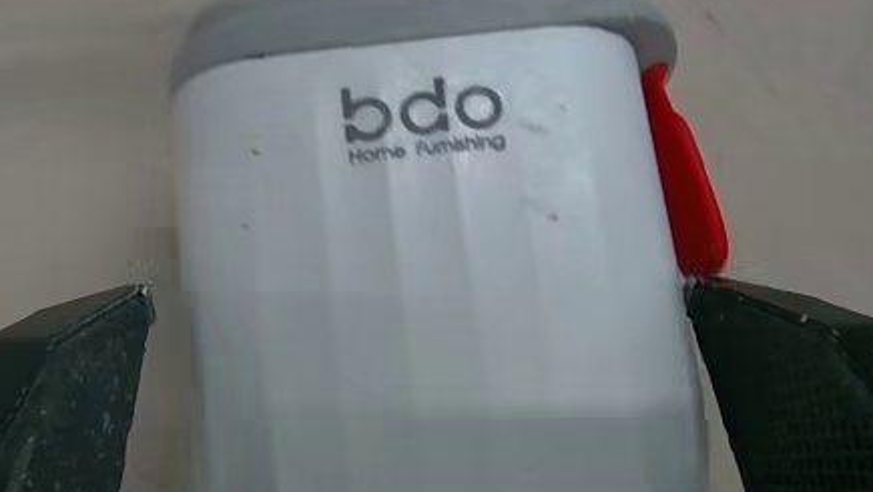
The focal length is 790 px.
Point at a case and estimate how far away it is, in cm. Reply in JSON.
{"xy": [432, 360], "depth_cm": 8.5}
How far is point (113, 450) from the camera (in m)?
0.088
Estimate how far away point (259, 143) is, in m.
0.094
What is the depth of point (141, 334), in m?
0.100
